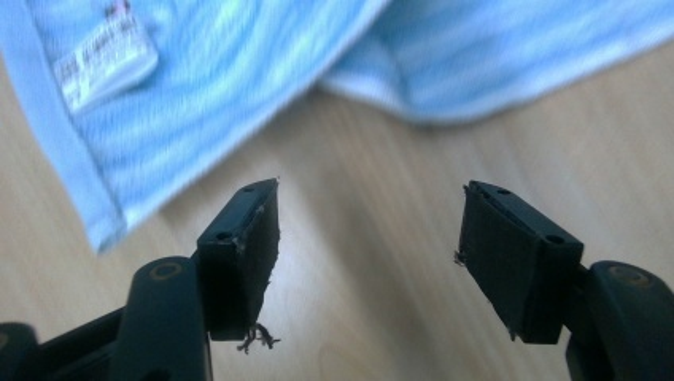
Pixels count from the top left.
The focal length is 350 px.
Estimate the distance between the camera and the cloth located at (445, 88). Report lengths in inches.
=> 5.7 inches from the camera.
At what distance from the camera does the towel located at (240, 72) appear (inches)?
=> Roughly 5.6 inches.
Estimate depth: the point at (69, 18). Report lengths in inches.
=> The camera is 5.9 inches from the point at (69, 18).
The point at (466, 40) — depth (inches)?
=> Somewhere near 5.7 inches.
